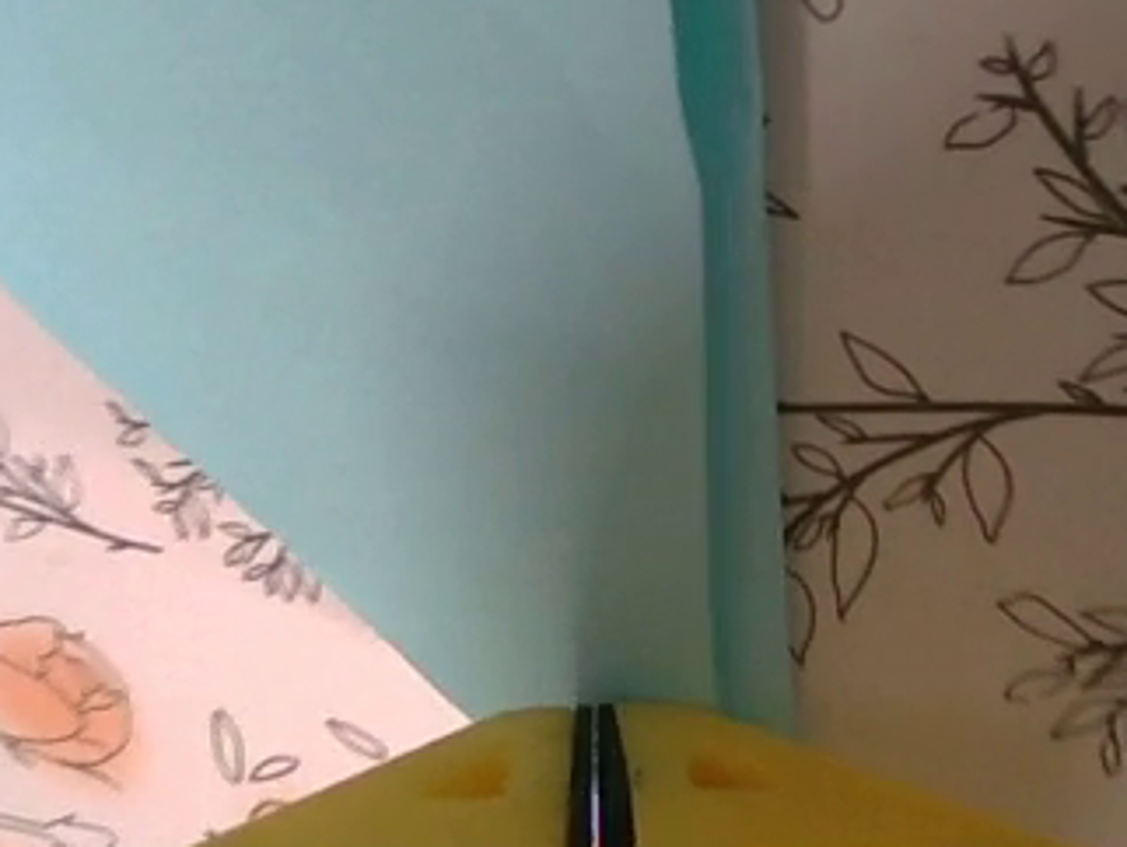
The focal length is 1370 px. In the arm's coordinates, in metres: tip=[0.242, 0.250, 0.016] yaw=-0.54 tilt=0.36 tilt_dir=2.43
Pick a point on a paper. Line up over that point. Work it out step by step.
Paper: at (152, 110)
Going straight down, the gripper lands at: (627, 709)
Offset right in the image ≈ -0.033 m
Offset up in the image ≈ 0.043 m
Image right, in the arm's axes = (cos(yaw), sin(yaw)) = (cos(-0.54), sin(-0.54)) = (0.858, -0.514)
Image up, in the arm's axes = (-sin(yaw), cos(yaw)) = (0.514, 0.858)
Move = offset right * image right + offset up * image up = -0.033 * (0.858, -0.514) + 0.043 * (0.514, 0.858) = (-0.006, 0.054) m
New position = tip + move = (0.242, 0.250) + (-0.006, 0.054) = (0.236, 0.304) m
Length of the move = sqrt((-0.006)^2 + 0.054^2) = 0.054 m
Lined up before the move (within 0.02 m)? 0.054 >= 0.02, so no
